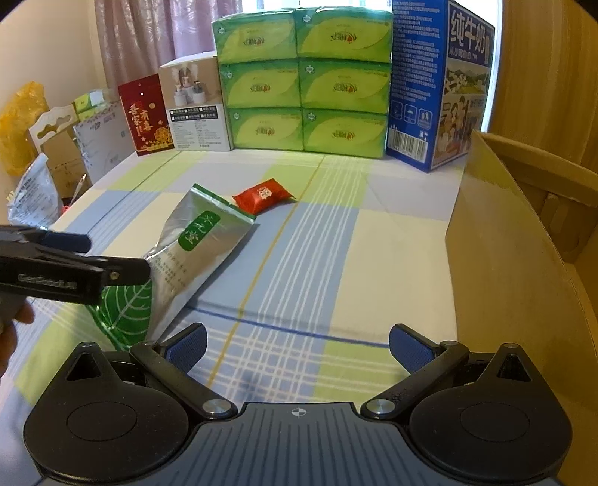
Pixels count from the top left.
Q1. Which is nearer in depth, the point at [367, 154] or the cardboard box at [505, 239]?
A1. the cardboard box at [505, 239]

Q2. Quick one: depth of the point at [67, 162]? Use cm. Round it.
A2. 80 centimeters

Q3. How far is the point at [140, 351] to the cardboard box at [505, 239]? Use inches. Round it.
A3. 7 inches

